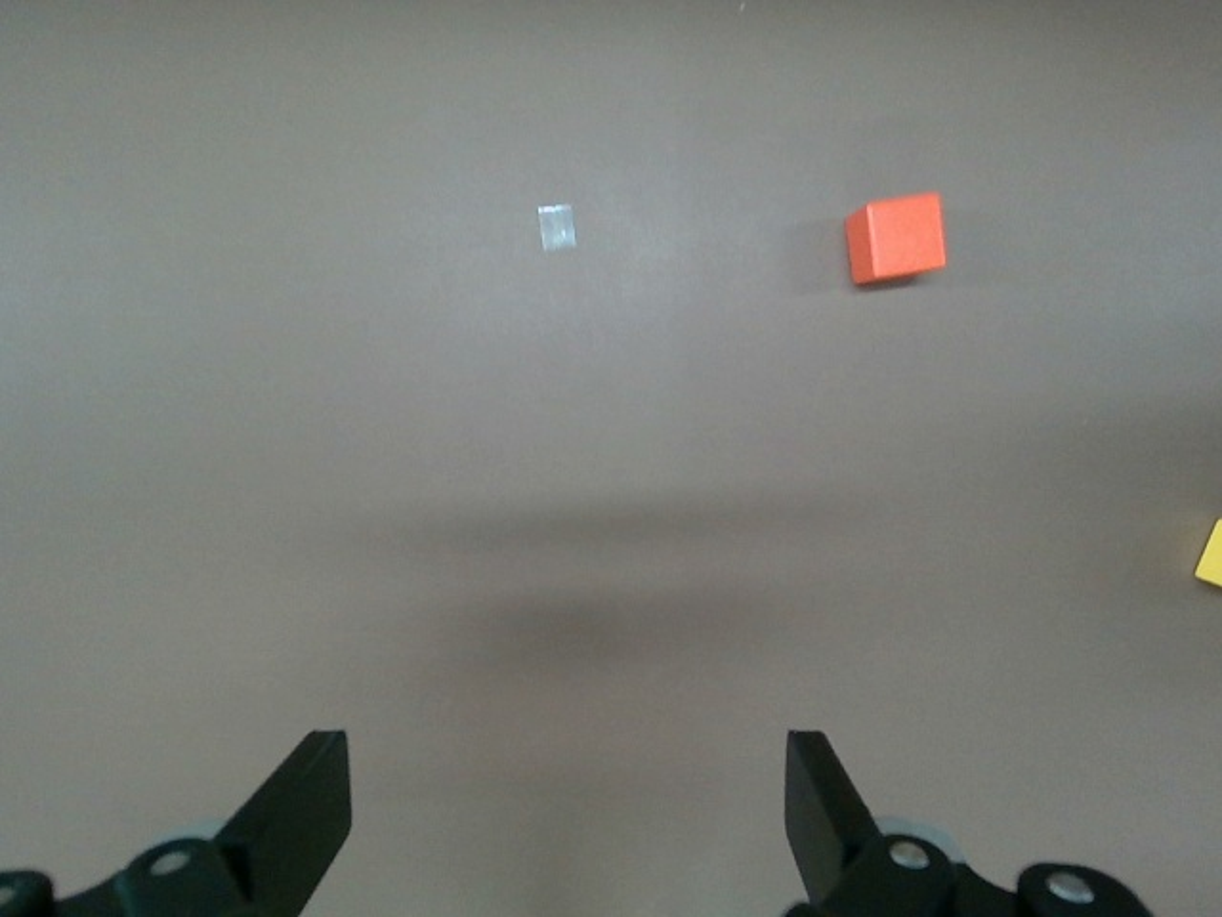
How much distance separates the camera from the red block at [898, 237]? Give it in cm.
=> 49.7
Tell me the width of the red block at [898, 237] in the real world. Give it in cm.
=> 6.1
